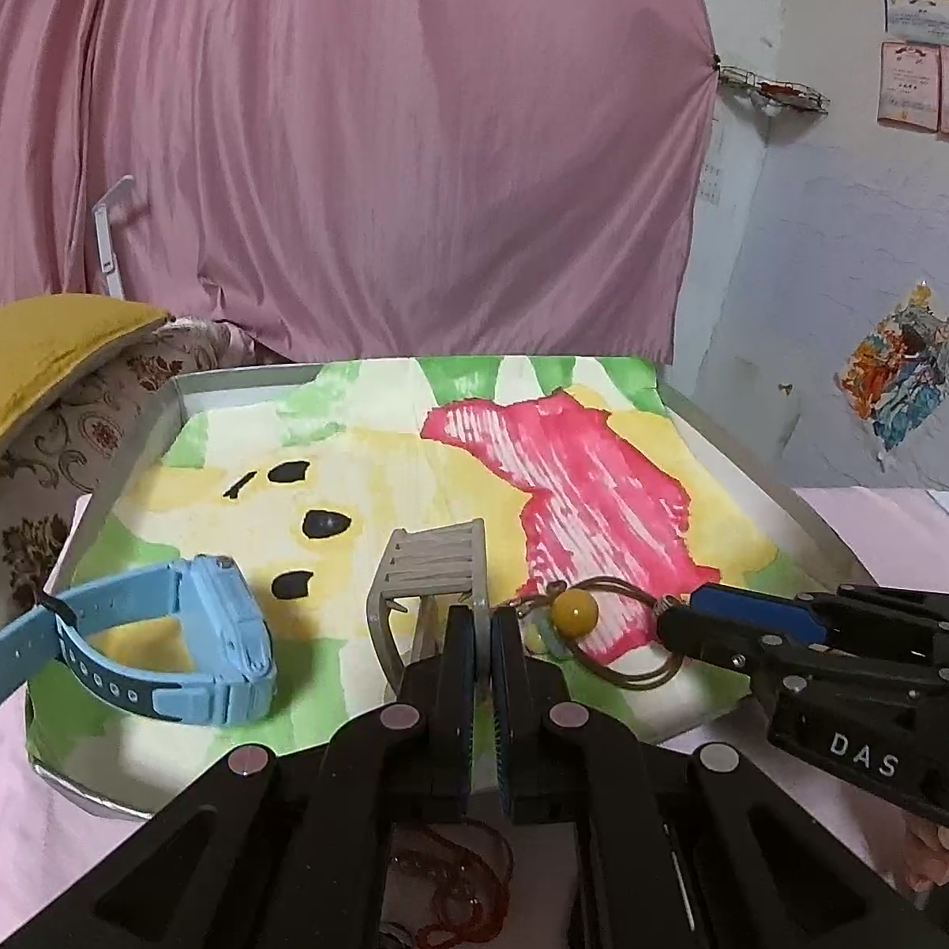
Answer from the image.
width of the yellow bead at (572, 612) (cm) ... 1.8
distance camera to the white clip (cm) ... 75.9
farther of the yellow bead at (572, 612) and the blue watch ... yellow bead
